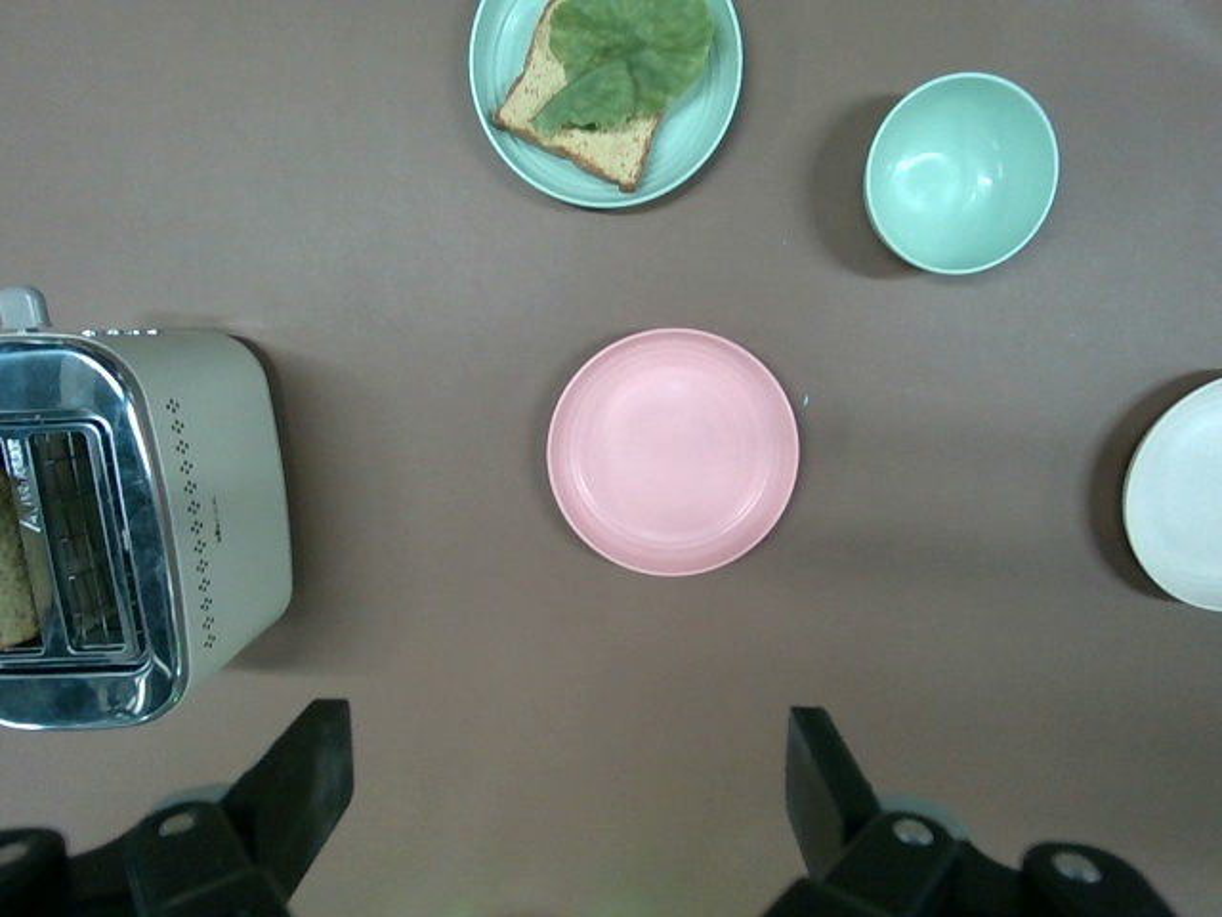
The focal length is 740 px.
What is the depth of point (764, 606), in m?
0.628
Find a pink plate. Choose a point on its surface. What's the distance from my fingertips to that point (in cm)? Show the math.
Where the fingertips would meet: pixel (570, 746), depth: about 16.4 cm
Pink plate: pixel (673, 440), depth: about 60.2 cm
Ahead = object depth - fingertip depth = 60.2 - 16.4 = 43.8 cm
Right of the fingertips: about 5.6 cm
Down from the fingertips: about -8.4 cm
Straight-line distance = sqrt(ahead^2 + right^2 + down^2) = sqrt(43.8^2 + 5.6^2 + (-8.4)^2) = 44.9 cm
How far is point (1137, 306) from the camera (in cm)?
57.7
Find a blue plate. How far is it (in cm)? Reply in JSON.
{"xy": [697, 119], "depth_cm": 54.9}
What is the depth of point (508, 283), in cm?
58.6
